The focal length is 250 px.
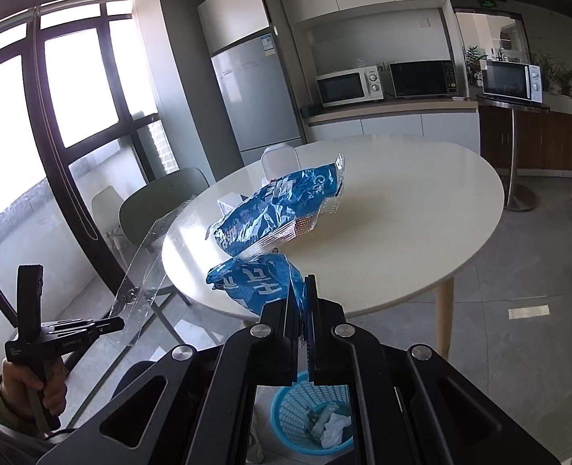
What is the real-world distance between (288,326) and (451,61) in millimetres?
1780

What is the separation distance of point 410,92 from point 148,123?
2.001 meters

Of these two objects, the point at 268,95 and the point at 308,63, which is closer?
the point at 268,95

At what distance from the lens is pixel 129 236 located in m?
1.057

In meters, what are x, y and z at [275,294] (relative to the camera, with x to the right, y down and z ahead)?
(-0.006, 0.035, 0.139)

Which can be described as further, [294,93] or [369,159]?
[294,93]

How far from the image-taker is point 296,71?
1504 mm

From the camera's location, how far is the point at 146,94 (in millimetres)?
1608

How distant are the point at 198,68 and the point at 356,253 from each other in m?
1.929

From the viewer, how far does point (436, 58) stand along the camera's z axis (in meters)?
1.320

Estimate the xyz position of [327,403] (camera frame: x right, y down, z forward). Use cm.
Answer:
(13.7, 61.0, 72.6)

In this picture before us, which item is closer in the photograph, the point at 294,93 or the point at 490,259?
the point at 490,259

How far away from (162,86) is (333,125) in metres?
1.366

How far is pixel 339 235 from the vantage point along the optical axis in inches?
13.76

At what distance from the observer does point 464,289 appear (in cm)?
93.5

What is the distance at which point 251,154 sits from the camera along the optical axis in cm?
177.1

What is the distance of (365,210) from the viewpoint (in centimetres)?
38.6
